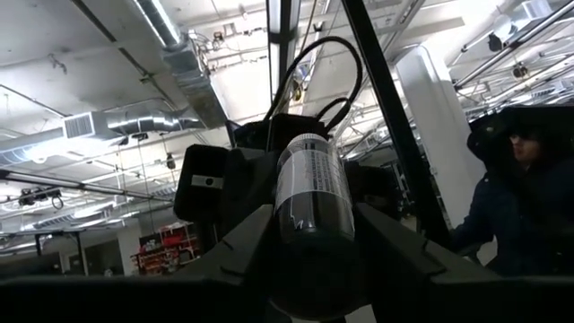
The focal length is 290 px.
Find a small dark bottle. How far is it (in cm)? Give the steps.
Position in the image: (317, 292)
Endpoints: (280, 226), (353, 226)
Apparent span = 353 - 280 = 73 px
True span ≈ 2.2 cm
Depth = focal length * true span / apparent span = 290 * 2.2 / 73 = 8.7 cm
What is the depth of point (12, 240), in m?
4.341
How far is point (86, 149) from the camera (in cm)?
374.6
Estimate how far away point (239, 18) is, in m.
2.743
